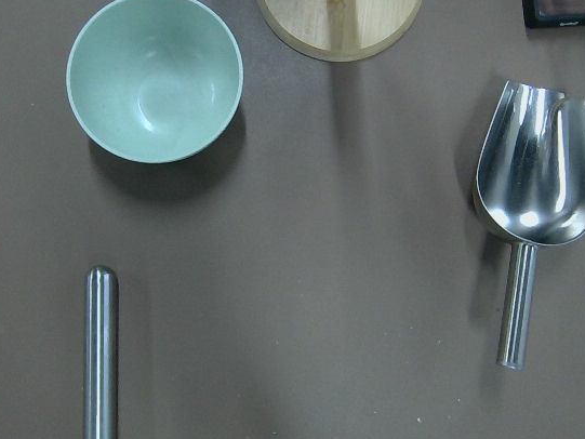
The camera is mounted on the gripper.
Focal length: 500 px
the depth at the spot at pixel (531, 243) in centimetres? Answer in a sentence.

The scene depth at the spot at pixel (531, 243) is 38.3 centimetres.

the depth at the spot at pixel (53, 150) in centimetres? Answer in a sentence.

The scene depth at the spot at pixel (53, 150) is 42.7 centimetres.

the depth at the spot at pixel (349, 242) in centimetres? Answer in a sentence.

The scene depth at the spot at pixel (349, 242) is 42.8 centimetres.

the depth at the spot at pixel (349, 277) in centimetres? Answer in a sentence.

The scene depth at the spot at pixel (349, 277) is 42.6 centimetres.

